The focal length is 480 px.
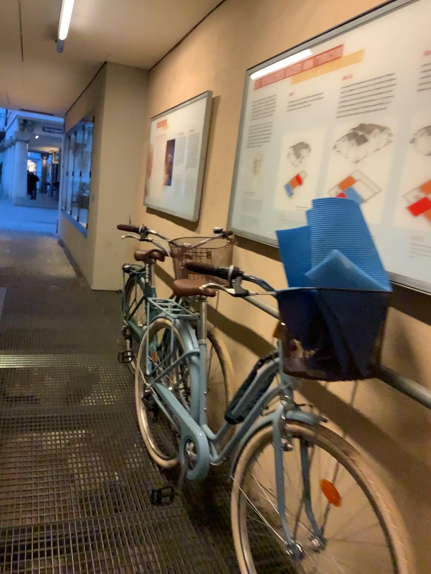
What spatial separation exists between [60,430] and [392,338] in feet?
6.18

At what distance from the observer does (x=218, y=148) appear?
124 inches

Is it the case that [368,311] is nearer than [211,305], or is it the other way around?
[368,311]

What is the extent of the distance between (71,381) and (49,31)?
3195 mm

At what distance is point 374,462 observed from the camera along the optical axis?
5.07ft

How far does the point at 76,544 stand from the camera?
5.83 ft

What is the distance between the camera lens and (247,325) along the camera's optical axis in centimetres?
245

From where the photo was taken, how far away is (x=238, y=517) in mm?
1599

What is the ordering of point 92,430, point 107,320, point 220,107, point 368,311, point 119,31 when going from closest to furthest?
point 368,311, point 92,430, point 220,107, point 119,31, point 107,320

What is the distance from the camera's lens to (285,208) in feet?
7.17

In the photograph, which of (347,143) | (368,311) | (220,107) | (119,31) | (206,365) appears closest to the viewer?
(368,311)

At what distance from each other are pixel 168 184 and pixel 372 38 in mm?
2752

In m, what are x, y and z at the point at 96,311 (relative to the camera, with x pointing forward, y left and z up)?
(4.91, 1.22, -0.32)

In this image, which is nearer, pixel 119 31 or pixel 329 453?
pixel 329 453

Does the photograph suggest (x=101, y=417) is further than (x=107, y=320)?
No

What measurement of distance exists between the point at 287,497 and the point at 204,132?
2.55 metres

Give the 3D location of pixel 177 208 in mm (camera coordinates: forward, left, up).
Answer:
(3891, 305, 590)

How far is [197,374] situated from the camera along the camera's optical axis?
2.06 meters

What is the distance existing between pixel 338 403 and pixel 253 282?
813mm

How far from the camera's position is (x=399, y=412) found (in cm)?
148

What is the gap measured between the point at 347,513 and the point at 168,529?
2.39ft

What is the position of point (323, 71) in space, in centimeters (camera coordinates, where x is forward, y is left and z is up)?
(192, -44, 84)

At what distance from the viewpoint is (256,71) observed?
2557mm
